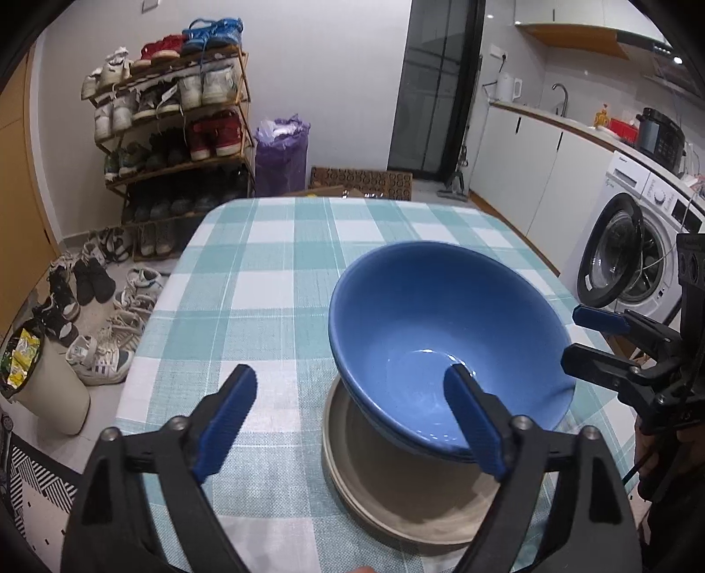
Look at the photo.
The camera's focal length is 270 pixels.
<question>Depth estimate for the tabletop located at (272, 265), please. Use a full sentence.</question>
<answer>Looking through the camera, the tabletop located at (272, 265) is about 36.8 cm away.</answer>
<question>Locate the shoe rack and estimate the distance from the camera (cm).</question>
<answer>(177, 124), 76.1 cm</answer>
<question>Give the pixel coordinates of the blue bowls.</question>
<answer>(440, 335)</answer>
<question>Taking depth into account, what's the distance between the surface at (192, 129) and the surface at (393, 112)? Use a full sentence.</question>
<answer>A straight line from the surface at (192, 129) to the surface at (393, 112) would be 85.2 cm long.</answer>
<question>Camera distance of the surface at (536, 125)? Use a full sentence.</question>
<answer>In camera coordinates, the surface at (536, 125) has a depth of 113.0 cm.</answer>
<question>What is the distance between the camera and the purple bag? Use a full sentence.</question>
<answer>From the viewpoint of this photo, the purple bag is 79.9 cm away.</answer>
